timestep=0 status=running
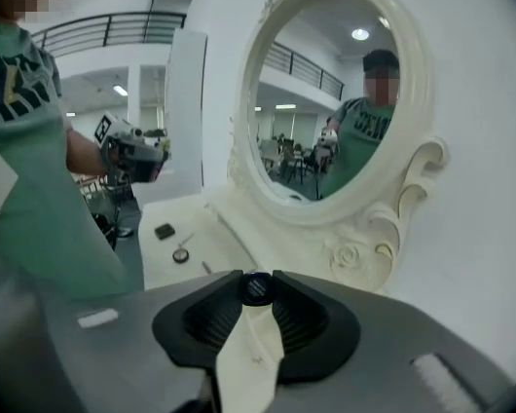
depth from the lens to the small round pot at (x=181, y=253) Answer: about 41.9 centimeters
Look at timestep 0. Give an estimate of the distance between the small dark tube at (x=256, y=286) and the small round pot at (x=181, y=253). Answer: about 40.5 centimeters
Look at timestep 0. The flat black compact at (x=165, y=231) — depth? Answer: about 48.9 centimeters
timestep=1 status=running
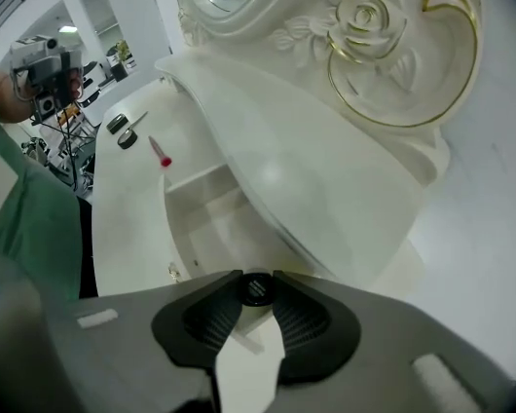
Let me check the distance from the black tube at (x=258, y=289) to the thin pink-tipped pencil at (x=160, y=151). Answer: about 29.6 centimeters
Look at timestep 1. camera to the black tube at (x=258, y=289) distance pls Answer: about 10.1 centimeters
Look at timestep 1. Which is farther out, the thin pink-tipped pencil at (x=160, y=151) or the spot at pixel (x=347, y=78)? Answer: the thin pink-tipped pencil at (x=160, y=151)
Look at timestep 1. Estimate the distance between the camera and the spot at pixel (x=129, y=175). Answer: about 23.1 centimeters
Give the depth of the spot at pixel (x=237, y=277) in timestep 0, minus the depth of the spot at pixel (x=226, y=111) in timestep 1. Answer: -5.3 centimeters
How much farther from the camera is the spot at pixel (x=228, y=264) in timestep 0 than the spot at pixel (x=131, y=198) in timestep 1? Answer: 21.7 centimeters
